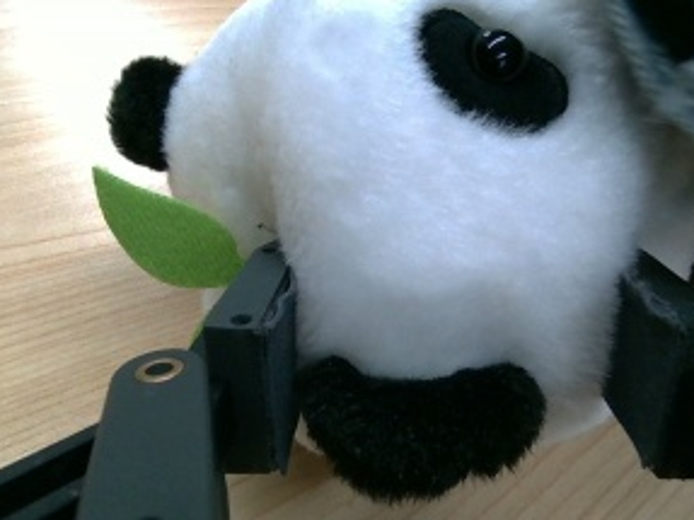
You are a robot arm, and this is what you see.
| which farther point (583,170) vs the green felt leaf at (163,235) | The green felt leaf at (163,235). |
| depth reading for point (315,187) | 8 cm. |
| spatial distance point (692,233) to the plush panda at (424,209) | 5 cm. |
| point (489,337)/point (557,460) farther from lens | Point (557,460). |
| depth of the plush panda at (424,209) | 8 cm. |
